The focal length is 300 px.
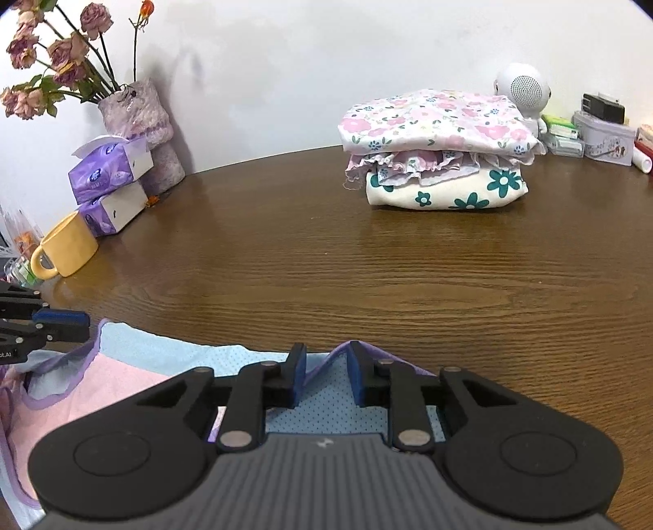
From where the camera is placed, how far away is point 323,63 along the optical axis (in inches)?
16.00

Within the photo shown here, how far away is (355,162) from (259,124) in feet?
1.086

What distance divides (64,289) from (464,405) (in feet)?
1.756

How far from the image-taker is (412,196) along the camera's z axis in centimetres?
26.0

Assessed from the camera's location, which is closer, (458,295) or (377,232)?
(458,295)

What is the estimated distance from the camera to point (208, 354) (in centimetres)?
17.3

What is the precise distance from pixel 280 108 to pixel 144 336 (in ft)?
1.445

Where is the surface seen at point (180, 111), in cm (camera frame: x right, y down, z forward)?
(-30.4, -34.2, 51.4)

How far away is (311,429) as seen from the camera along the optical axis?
130 mm

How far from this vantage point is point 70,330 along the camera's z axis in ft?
0.605

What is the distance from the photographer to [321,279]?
233 mm

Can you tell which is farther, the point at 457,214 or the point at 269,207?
the point at 269,207

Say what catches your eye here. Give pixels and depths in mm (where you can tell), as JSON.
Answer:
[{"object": "garment", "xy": [123, 391]}, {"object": "table", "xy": [408, 285], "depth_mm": 206}, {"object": "white speaker", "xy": [523, 88], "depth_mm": 288}, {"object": "yellow mug", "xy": [67, 247], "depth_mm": 361}]

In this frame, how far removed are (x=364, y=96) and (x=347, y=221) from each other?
28.0cm

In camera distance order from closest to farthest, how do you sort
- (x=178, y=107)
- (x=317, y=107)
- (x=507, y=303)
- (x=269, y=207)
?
(x=507, y=303) < (x=269, y=207) < (x=317, y=107) < (x=178, y=107)

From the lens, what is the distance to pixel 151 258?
0.334 meters

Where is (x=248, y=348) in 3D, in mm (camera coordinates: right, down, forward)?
(-53, 49, 196)

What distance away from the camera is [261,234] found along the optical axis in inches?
12.06
